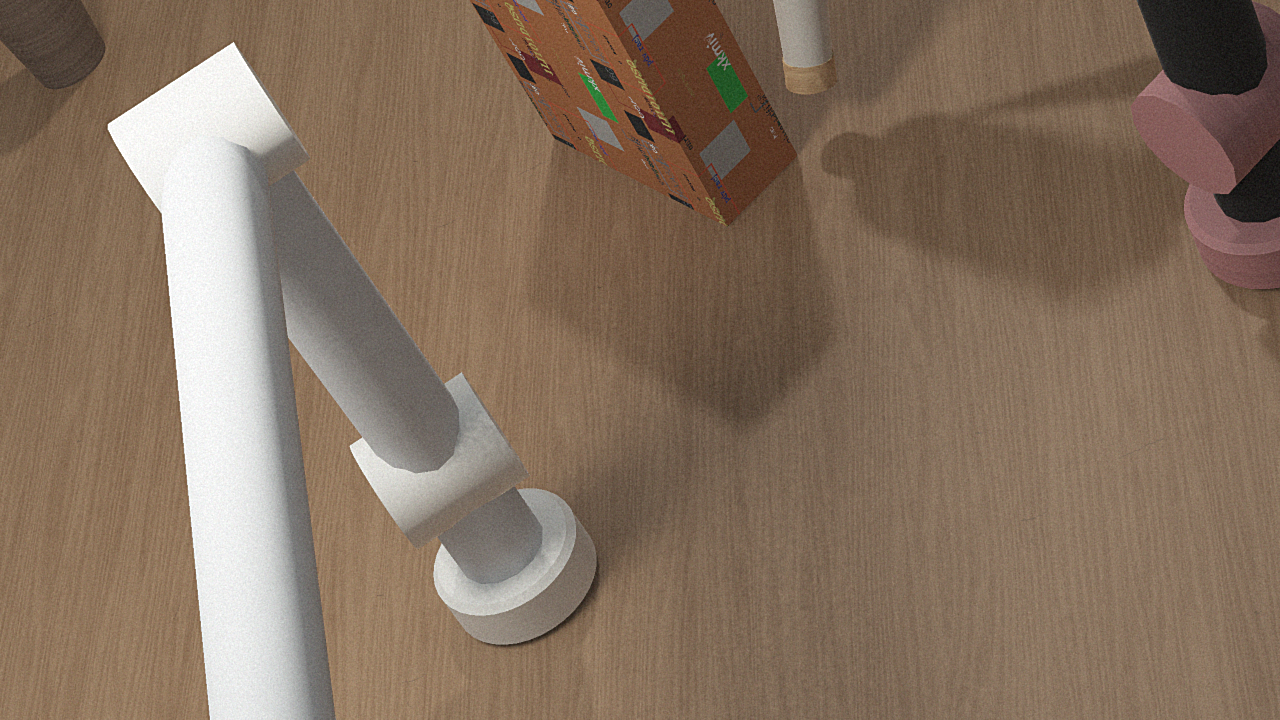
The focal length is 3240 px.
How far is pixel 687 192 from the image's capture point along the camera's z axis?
1890mm

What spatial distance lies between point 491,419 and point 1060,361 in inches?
11.94

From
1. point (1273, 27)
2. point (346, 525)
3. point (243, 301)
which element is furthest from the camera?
point (346, 525)

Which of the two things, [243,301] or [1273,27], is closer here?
[243,301]

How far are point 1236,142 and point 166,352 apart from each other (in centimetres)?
73.2

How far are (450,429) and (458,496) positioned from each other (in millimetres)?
37

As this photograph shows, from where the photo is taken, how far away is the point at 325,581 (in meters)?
1.829

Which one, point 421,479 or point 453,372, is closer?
point 421,479

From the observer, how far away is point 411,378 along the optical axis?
5.312 ft

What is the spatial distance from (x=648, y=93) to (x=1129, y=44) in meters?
0.279

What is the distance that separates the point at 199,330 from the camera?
1.404 metres

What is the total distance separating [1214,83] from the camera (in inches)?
62.85

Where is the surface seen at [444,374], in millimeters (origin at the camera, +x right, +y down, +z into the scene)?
(-115, 9, 1902)

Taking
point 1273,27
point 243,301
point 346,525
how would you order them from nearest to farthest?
point 243,301
point 1273,27
point 346,525

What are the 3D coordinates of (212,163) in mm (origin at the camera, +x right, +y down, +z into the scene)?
(-193, -89, 1464)

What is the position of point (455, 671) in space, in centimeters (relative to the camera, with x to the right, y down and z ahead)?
(-9.9, 16.8, 174.3)

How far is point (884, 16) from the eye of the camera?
1.951 meters

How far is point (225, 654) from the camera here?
129.7 centimetres

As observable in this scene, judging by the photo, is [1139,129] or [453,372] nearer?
[1139,129]

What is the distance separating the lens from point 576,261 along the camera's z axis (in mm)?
1920

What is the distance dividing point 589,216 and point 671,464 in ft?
0.731

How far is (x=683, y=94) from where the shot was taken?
5.986 feet

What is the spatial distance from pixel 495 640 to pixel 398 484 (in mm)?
125
